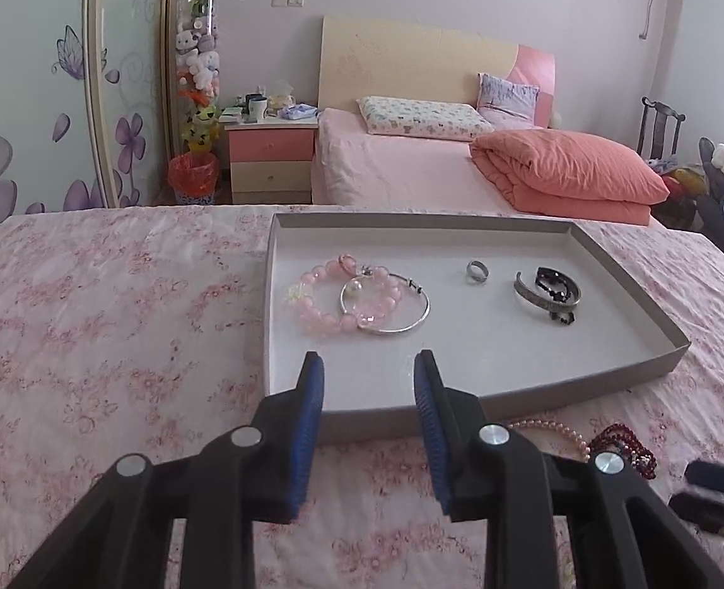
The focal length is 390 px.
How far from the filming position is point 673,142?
6.379 ft

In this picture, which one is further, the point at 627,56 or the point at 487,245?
the point at 627,56

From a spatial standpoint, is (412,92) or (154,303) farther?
(412,92)

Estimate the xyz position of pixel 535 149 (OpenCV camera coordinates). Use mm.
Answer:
(586, -480, 1147)

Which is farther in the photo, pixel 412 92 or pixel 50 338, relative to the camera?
pixel 412 92

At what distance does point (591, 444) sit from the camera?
0.205 m

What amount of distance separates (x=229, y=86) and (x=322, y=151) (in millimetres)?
816

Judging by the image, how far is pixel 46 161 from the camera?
84.7 cm

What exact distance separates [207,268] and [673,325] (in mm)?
414

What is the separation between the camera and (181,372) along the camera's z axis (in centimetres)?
23.0

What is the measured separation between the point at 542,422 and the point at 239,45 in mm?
2234

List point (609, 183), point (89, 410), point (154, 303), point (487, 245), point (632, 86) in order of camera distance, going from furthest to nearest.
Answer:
point (632, 86) → point (609, 183) → point (487, 245) → point (154, 303) → point (89, 410)

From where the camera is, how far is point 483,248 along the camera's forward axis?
1.234ft

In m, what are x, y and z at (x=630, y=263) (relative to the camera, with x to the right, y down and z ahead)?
(0.335, -0.033, 0.400)

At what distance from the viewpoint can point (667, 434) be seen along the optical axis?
0.208 metres

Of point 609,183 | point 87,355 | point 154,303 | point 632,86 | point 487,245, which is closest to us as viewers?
point 87,355

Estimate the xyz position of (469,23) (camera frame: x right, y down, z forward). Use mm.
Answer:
(635, -1593, 1817)

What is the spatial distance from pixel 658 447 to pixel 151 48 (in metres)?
2.250

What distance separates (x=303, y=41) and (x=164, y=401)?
7.054 ft

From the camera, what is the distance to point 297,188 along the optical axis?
1.970 m

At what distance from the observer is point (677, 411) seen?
223 mm

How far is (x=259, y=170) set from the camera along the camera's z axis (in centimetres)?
187.8

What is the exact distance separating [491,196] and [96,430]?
134.7cm
